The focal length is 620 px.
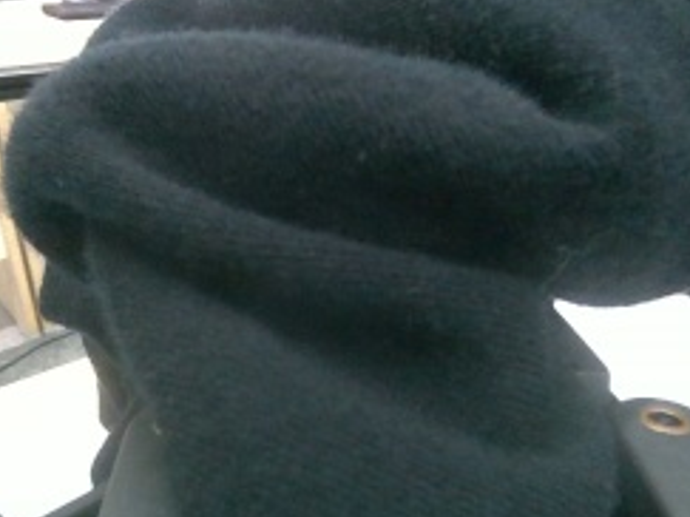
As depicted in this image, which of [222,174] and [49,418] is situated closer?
[222,174]

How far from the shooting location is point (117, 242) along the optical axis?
0.226 ft

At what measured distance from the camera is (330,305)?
0.218ft

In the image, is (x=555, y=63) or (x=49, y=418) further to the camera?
(x=49, y=418)

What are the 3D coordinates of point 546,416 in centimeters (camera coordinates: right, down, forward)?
(2.2, 1.7, 6.7)

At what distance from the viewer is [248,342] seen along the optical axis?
66 mm

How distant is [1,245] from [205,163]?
1.541m

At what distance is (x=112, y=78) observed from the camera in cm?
6.6

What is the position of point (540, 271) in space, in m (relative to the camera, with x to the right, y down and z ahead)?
(0.022, 0.001, 0.070)

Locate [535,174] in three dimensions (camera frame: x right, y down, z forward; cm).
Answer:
(1.9, -0.8, 6.4)

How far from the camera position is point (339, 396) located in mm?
65

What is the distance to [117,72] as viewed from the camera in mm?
66

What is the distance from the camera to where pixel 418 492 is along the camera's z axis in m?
0.060

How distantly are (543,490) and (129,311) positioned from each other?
4.8cm

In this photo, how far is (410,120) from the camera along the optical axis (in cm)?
6.3

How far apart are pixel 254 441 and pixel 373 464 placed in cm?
1.2

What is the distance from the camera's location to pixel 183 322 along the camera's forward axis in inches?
2.59

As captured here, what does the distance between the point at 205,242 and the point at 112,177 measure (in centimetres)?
1.3

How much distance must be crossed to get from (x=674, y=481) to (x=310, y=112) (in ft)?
0.180

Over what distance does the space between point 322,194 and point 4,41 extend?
140.8cm
